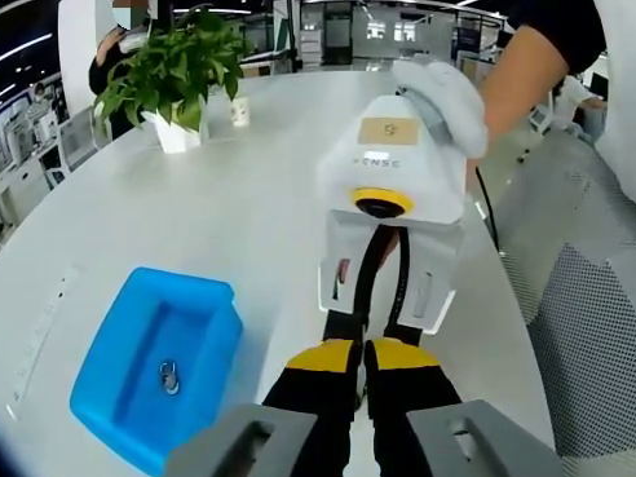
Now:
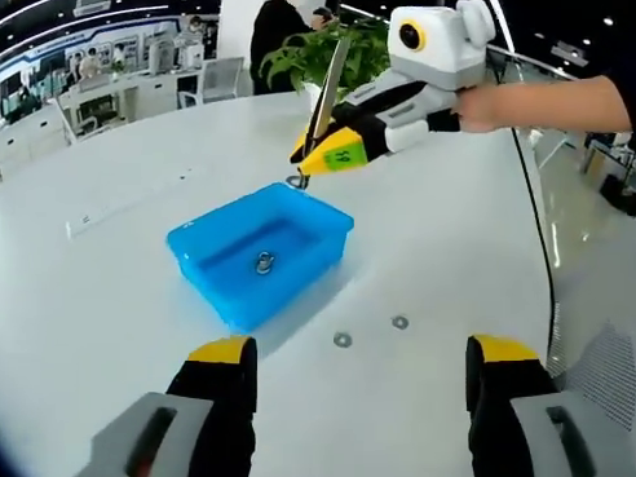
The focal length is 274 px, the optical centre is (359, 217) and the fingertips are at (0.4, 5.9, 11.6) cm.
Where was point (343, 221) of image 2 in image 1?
[220, 291]
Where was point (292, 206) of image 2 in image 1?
[164, 288]
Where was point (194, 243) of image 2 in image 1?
[96, 393]
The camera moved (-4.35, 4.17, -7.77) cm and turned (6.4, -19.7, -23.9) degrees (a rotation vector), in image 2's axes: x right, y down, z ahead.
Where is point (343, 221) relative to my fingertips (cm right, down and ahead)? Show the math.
In image 1: (220, 291)
Lens distortion: noticeable, but triangulation still works here
With the camera's turn undone = (220, 291) rotated by (-6.4, 19.7, 23.9) degrees = (299, 274)
Shift in y = 274 − 221 = 53 px
Pixels from centre = 274 − 217 = 57 px
Depth = (focal length × move down − pixels from centre × move ahead) / shift = (274 × 4.17 − 57 × (-7.77)) / 53 = (1142.58 − (-442.89)) / 53 = 1585.47 / 53 = 29.9 cm
Right of the camera = (x − centre x) × depth / focal length = (343 − 359) × 29.9 / 274 = -1.7 cm
Down from the camera = (y − centre y) × depth / focal length = (221 − 217) × 29.9 / 274 = 0.4 cm
Offset = (right, down, depth) − fingertips = (-1.7, 0.4, 29.9) − (0.4, 5.9, 11.6) = (-2.1, -5.5, 18.3) cm
Would closing now pinch that exact spot? no
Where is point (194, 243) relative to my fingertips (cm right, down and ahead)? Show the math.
In image 1: (96, 393)
Lens distortion: too large to triangulate
Estimated depth ≈ 25.0 cm
Right of the camera ≈ -17.4 cm
Down from the camera ≈ 2.8 cm
Offset = (right, down, depth) − fingertips = (-17.4, 2.8, 25.0) − (0.4, 5.9, 11.6) = (-17.8, -3.1, 13.4) cm
Would closing now pinch that exact spot? no
